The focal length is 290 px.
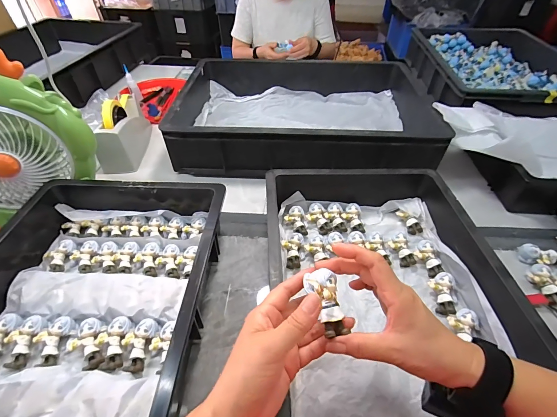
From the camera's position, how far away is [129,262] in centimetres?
45.9

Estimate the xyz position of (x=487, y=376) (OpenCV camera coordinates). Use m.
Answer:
(0.178, 0.143, 0.248)

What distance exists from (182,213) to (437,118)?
0.553 metres

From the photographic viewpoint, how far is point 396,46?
1914 millimetres

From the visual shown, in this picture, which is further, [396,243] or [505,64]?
[505,64]

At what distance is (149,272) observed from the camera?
453mm

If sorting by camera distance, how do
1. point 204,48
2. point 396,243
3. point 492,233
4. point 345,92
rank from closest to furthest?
point 396,243
point 492,233
point 345,92
point 204,48

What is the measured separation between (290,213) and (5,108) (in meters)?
0.455

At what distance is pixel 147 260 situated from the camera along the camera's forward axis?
1.500 ft

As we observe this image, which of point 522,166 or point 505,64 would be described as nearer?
point 522,166

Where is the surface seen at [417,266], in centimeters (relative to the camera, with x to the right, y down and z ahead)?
(23.3, 9.7, 48.7)

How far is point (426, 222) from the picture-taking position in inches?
20.72

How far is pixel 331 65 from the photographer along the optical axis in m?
0.825

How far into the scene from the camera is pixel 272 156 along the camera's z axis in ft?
2.017

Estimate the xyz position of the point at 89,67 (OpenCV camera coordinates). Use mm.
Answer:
(-541, -404, 833)

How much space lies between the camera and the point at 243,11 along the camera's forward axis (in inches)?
45.20

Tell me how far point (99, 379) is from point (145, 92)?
0.820 metres

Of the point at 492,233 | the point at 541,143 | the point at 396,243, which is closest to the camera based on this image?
the point at 396,243

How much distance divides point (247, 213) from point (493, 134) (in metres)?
0.540

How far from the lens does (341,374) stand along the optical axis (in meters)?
0.364

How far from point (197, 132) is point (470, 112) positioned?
586mm

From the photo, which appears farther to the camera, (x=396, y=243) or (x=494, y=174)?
(x=494, y=174)

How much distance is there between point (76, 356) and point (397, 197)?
566 millimetres
